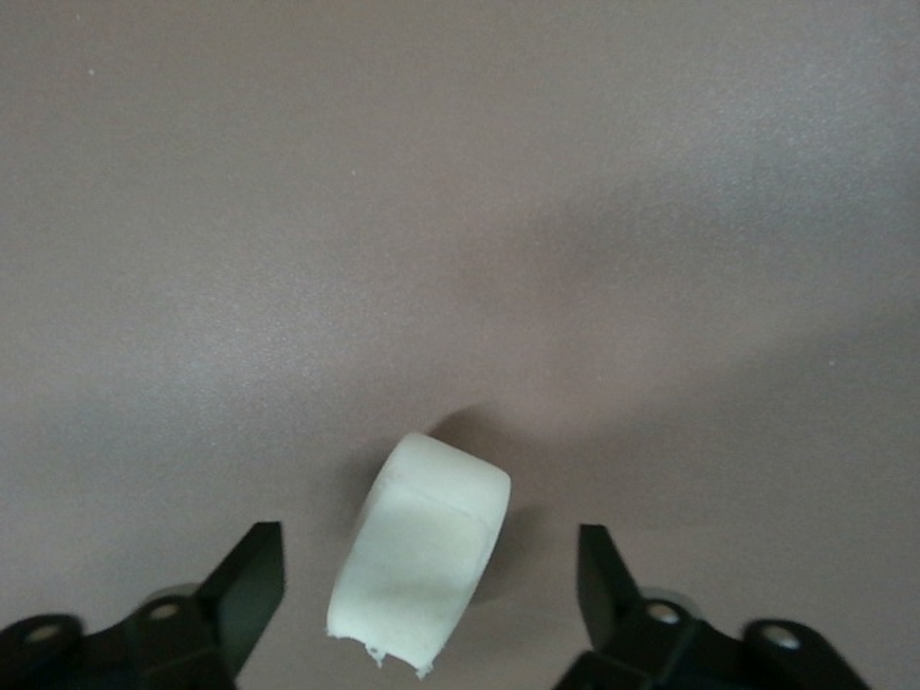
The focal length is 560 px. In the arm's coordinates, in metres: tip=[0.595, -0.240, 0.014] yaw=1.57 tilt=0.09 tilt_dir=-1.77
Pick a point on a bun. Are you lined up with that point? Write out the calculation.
Bun: at (424, 565)
Where the gripper would land: (429, 561)
Offset right in the picture ≈ 0.001 m
Offset up in the picture ≈ 0.007 m
Picture right, in the arm's axes = (cos(yaw), sin(yaw)) = (cos(1.57), sin(1.57)) = (0.001, 1.000)
Picture up, in the arm's axes = (-sin(yaw), cos(yaw)) = (-1.000, 0.001)
Move = offset right × picture right + offset up × picture up = 0.001 × (0.001, 1.000) + 0.007 × (-1.000, 0.001) = (-0.007, 0.001) m
New position = tip + move = (0.595, -0.240) + (-0.007, 0.001) = (0.588, -0.239) m
Length of the move = √((-0.007)² + 0.001²) = 0.007 m
Lined up (within 0.02 m)? 0.007 < 0.02, so yes
